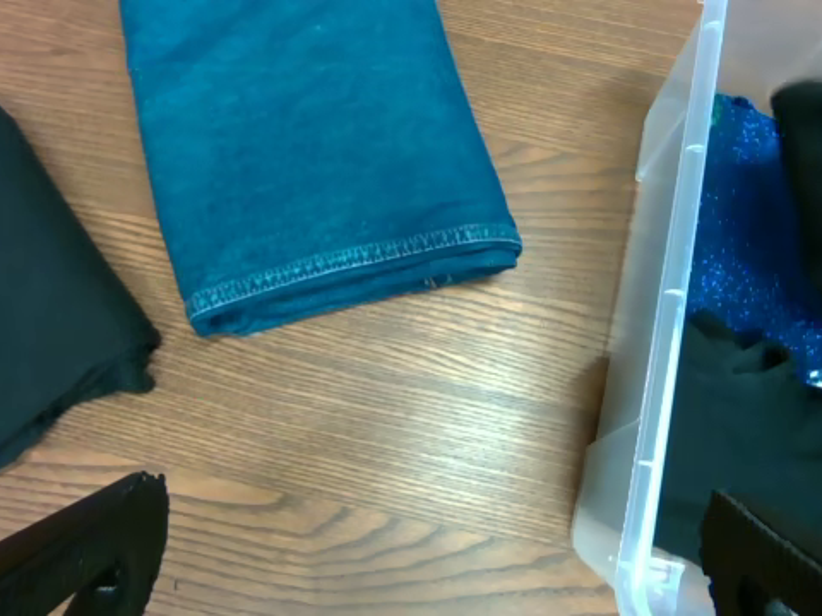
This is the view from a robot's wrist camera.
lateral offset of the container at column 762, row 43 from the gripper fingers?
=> 214 mm to the right
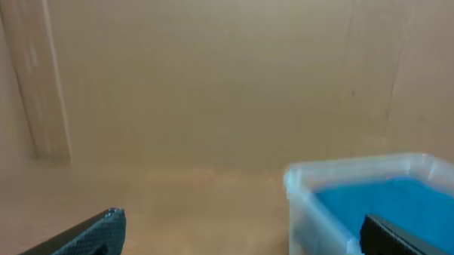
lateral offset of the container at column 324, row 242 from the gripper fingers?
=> 91 mm to the right
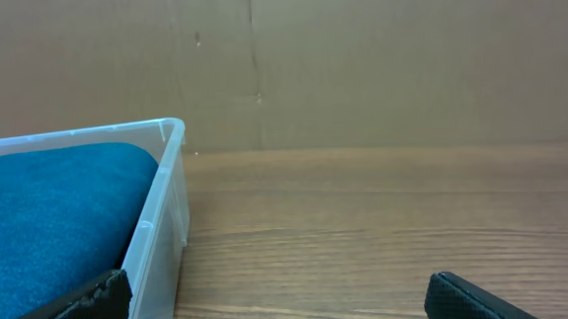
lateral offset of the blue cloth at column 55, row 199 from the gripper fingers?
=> 167 mm to the left
